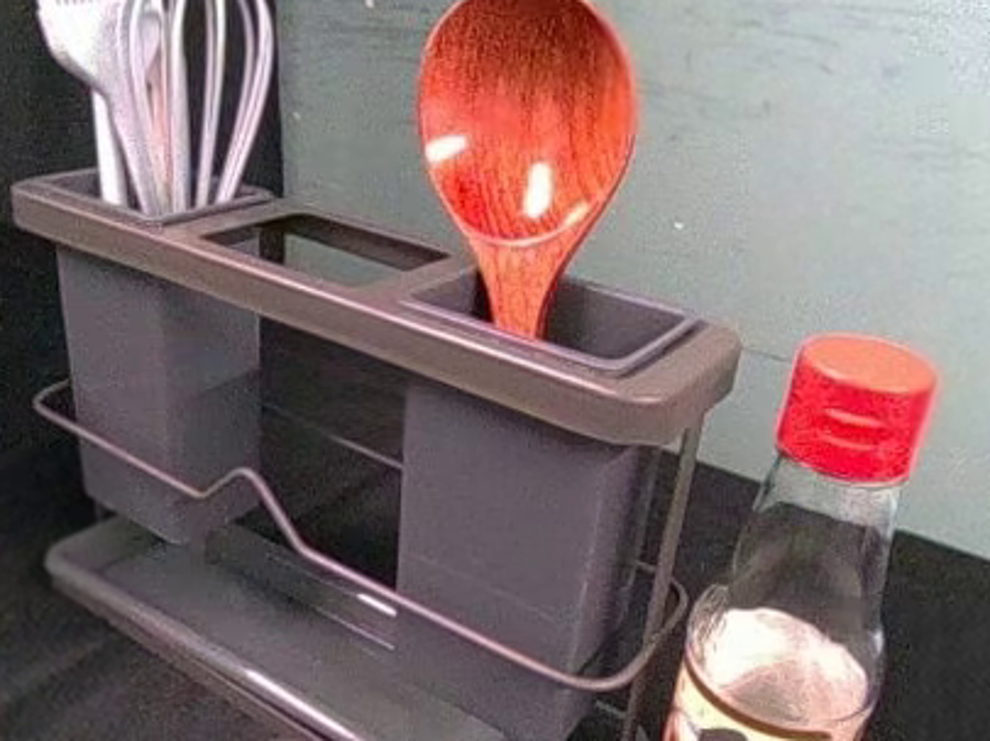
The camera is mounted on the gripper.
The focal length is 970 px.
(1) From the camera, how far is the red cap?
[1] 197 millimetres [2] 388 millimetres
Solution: [1] 197 millimetres
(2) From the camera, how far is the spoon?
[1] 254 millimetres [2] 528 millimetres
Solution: [1] 254 millimetres
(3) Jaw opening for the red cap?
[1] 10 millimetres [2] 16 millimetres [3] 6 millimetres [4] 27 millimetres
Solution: [4] 27 millimetres
